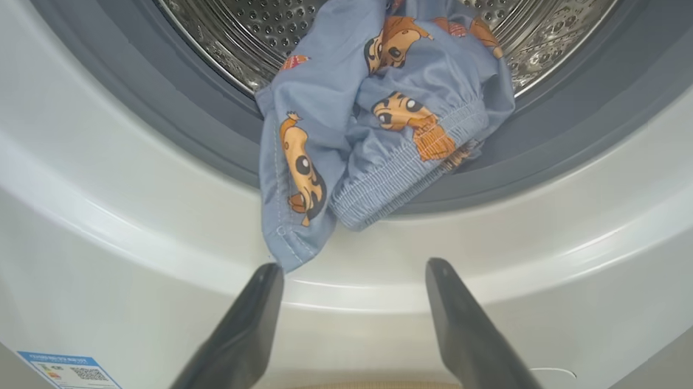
closest between the surface at (231, 264) and the blue clothes near (379, 118) - the blue clothes near (379, 118)
z offset the surface at (684, 296) from the surface at (116, 122) - 74 millimetres
nearer to lens (the drum near (224, 8) / the surface at (468, 68)) - the surface at (468, 68)
the surface at (319, 219) observed depth - 176 millimetres
